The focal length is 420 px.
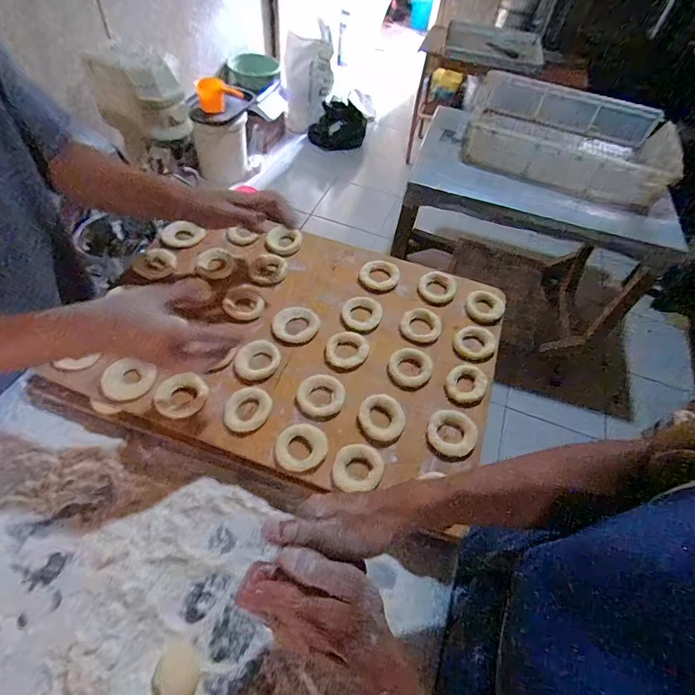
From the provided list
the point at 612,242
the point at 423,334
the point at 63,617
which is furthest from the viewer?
the point at 612,242

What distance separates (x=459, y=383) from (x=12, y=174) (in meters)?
0.691

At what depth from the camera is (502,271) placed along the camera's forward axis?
1961mm

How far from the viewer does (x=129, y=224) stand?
0.698 m

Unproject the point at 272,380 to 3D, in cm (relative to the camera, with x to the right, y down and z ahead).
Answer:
(-10.3, 4.6, 57.7)

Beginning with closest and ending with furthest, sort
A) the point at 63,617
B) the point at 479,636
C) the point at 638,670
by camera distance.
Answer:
the point at 638,670 < the point at 479,636 < the point at 63,617

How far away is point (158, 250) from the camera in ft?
2.253

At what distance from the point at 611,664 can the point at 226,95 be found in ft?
8.936

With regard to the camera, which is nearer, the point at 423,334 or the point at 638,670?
the point at 638,670

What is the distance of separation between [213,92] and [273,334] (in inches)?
89.23

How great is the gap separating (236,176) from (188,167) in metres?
0.737

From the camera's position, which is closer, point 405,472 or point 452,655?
point 452,655

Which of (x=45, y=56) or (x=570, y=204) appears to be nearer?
(x=570, y=204)

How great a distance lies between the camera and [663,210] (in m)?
1.336

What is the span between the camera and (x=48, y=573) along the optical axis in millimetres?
452

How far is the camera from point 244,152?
7.919ft

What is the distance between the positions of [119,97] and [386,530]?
185.2 centimetres

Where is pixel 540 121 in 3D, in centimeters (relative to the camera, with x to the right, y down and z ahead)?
(75.3, -88.2, 163.1)

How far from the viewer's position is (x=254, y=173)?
8.370 ft

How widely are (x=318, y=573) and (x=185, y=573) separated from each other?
0.231 meters

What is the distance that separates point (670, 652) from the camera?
30.6 cm

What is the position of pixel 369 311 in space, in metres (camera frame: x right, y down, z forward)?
(0.034, -0.056, 0.653)

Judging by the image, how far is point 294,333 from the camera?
621 millimetres
